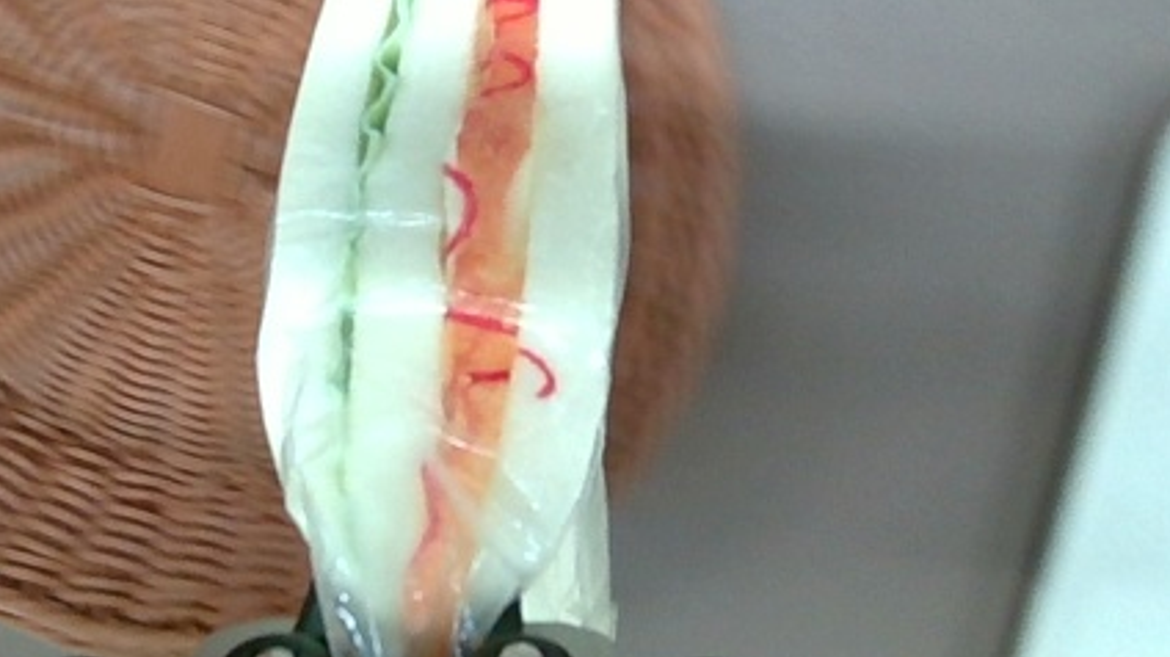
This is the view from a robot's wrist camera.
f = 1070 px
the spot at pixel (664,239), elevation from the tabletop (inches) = 2.2
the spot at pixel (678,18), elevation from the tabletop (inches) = 2.4
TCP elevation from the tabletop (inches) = 6.6
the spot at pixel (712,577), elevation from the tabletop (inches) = 0.0
